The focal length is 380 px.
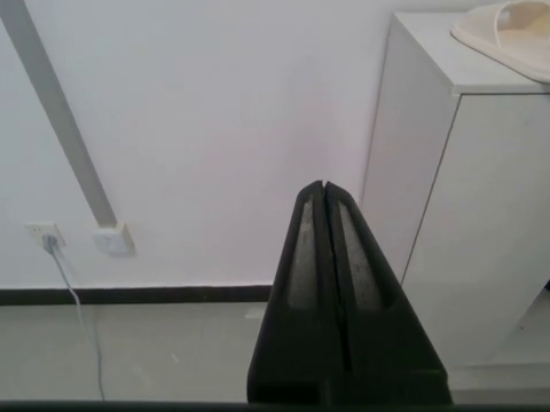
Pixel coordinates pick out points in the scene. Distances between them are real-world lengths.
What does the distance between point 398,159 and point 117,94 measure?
481 mm

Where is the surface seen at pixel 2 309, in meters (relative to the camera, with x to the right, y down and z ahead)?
(-0.754, 0.289, 1.072)

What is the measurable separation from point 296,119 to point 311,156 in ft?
0.279

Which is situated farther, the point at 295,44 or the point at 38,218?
the point at 38,218

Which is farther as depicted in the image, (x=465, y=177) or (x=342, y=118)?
(x=342, y=118)

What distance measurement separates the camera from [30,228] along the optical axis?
2.885ft

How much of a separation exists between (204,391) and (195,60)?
28.85 inches

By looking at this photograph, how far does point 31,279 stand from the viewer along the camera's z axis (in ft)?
3.324

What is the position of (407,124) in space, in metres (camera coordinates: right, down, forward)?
(0.180, -0.112, 0.505)

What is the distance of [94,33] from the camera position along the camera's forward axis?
1.957ft

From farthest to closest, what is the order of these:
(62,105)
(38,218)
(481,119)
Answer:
(38,218) → (62,105) → (481,119)

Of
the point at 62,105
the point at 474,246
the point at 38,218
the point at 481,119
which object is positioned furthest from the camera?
the point at 38,218

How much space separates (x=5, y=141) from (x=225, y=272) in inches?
21.36

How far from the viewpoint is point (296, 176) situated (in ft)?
2.536

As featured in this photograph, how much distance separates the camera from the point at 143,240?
0.904m

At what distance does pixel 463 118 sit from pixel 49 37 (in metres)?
0.612

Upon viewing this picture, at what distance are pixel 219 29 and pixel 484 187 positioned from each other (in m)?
0.445

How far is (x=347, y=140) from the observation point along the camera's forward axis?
71.3 centimetres

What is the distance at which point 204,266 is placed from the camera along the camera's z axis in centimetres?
96.7

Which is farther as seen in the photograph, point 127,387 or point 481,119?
point 127,387

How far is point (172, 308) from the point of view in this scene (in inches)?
41.31

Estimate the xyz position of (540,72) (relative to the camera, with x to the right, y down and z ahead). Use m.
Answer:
(0.253, -0.127, 0.346)

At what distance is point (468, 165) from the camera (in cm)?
40.8
